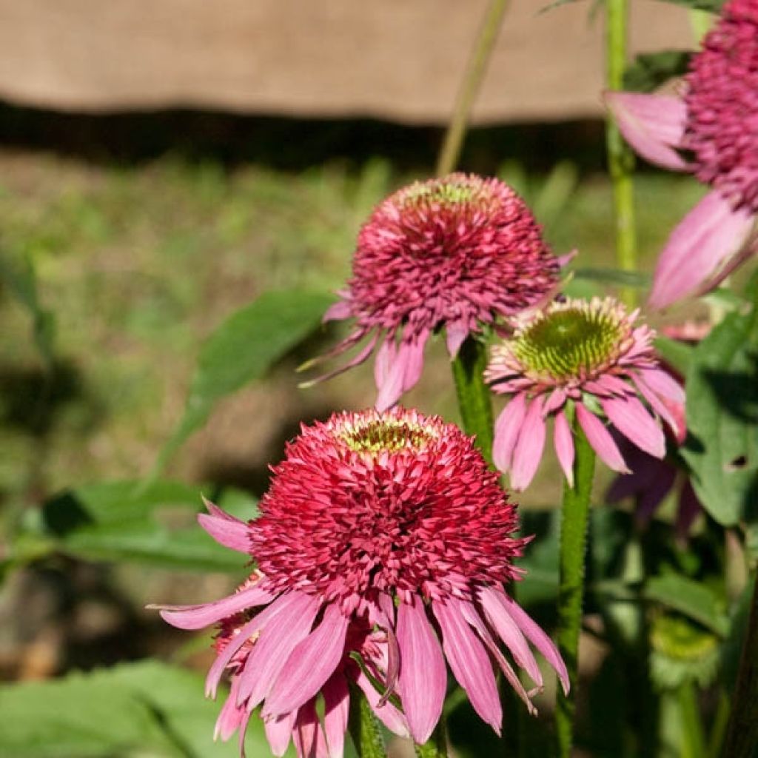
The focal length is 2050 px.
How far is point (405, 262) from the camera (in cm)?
45.3
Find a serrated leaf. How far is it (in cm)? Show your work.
Position in the image: (246, 353)
Opposite edges: (156, 470), (305, 292)
Size in the image = sqrt((305 - 156)^2 + (470 - 292)^2) = 232 px
Actual size ≈ 6.3 cm
Depth = focal length * actual size / size in the image = 2050 * 6.3 / 232 = 55.7 cm
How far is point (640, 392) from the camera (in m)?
0.434
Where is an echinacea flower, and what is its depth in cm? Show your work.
Position in the image: (439, 274)
Opposite edges: (305, 383), (523, 200)
Size in the image = sqrt((523 - 305)^2 + (383 - 200)^2) = 285 px
Actual size ≈ 6.2 cm
Depth = focal length * actual size / size in the image = 2050 * 6.2 / 285 = 44.6 cm
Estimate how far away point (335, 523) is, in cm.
37.8
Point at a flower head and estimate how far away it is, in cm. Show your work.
Position in the image: (369, 585)
Opposite edges: (229, 733), (481, 458)
Size in the image = sqrt((481 - 229)^2 + (733 - 458)^2) = 373 px
Actual size ≈ 6.8 cm
Depth = focal length * actual size / size in the image = 2050 * 6.8 / 373 = 37.4 cm
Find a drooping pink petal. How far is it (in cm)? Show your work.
Position in the image: (420, 669)
Opposite edges: (414, 598), (426, 739)
Size in the image = sqrt((426 - 414)^2 + (739 - 598)^2) = 142 px
Actual size ≈ 2.5 cm
Depth = focal length * actual size / size in the image = 2050 * 2.5 / 142 = 36.1 cm
